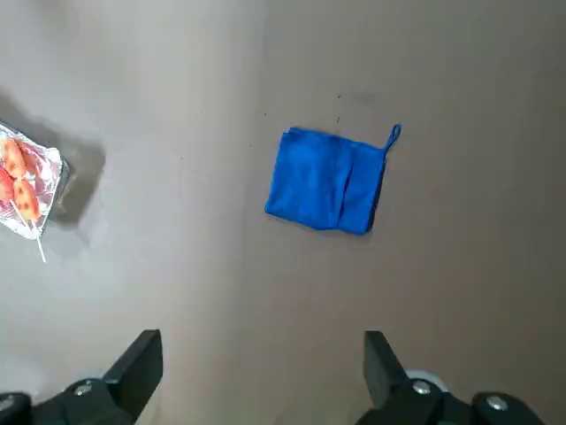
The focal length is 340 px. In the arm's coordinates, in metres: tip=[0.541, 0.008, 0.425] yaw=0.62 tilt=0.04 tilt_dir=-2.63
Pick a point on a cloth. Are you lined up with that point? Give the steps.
Cloth: at (327, 174)
Going straight down, the gripper lands at: (289, 219)
Error right in the picture ≈ 0.060 m
Error up in the picture ≈ 0.072 m
Picture right, in the arm's axes = (cos(yaw), sin(yaw)) = (cos(0.62), sin(0.62)) = (0.814, 0.581)
Picture up, in the arm's axes = (-sin(yaw), cos(yaw)) = (-0.581, 0.814)
Move = error right * picture right + error up * picture up = 0.060 * (0.814, 0.581) + 0.072 * (-0.581, 0.814) = (0.007, 0.093) m
Target = tip + move = (0.541, 0.008) + (0.007, 0.093) = (0.548, 0.101) m
Distance to move = sqrt(0.007^2 + 0.093^2) = 0.093 m
Lined up (within 0.02 m)? 0.093 >= 0.02, so no
